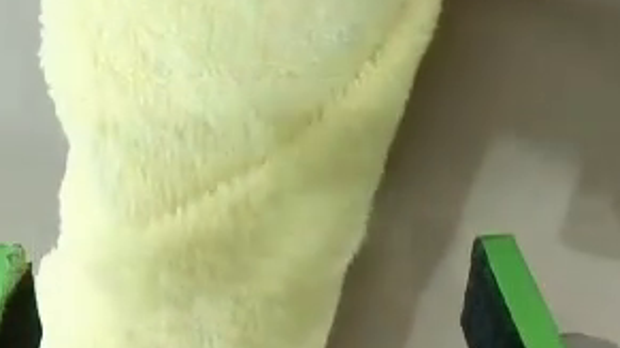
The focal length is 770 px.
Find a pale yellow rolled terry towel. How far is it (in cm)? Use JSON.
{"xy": [229, 141], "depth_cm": 13.7}
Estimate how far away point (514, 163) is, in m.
0.166
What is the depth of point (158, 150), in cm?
13.9
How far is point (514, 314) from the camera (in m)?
0.109
